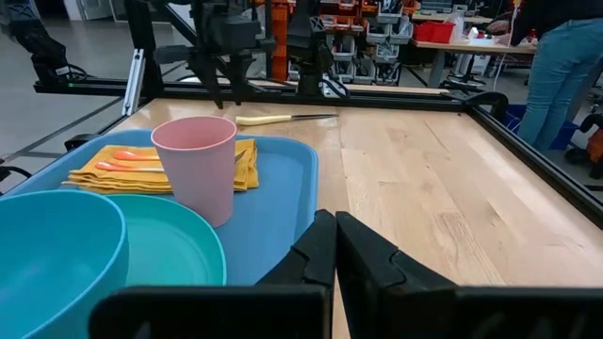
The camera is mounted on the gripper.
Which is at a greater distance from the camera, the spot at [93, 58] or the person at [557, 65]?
The spot at [93, 58]
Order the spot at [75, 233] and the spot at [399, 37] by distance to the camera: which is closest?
The spot at [75, 233]
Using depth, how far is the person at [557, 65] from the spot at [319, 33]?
About 1.886 meters
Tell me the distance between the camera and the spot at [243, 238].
About 0.341 meters
